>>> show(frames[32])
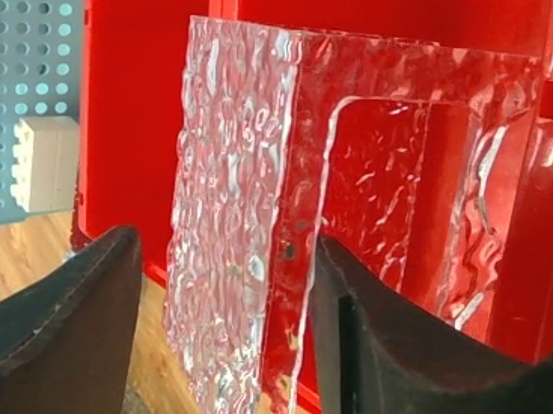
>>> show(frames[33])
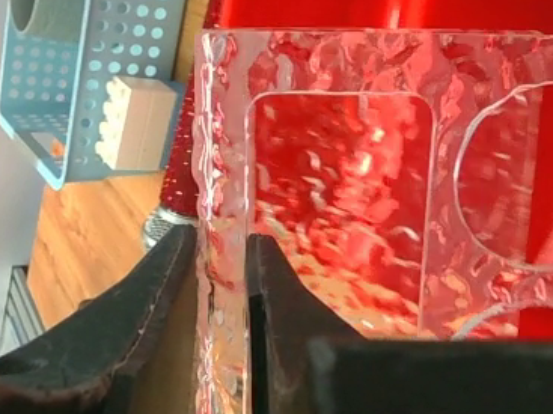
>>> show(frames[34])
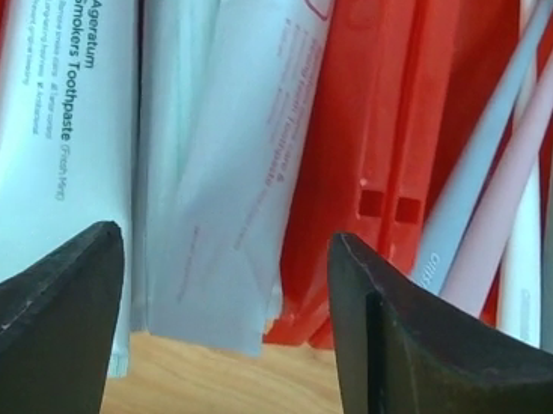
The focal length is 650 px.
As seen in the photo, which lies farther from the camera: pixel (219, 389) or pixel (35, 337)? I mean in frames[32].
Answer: I think pixel (219, 389).
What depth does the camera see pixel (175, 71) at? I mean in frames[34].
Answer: I'd say 18.5 centimetres.
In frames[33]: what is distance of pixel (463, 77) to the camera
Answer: Estimated at 13.7 centimetres.
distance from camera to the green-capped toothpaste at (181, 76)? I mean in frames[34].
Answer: 18.5 centimetres.
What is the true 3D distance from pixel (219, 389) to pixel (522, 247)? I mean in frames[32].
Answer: ~7.9 centimetres
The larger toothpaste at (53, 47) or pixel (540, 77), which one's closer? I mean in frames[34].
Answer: That's the larger toothpaste at (53, 47).
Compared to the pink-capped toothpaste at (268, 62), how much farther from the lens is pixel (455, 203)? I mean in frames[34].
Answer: It's 4.4 centimetres deeper.
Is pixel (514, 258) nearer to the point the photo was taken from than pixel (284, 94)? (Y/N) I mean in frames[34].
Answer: N
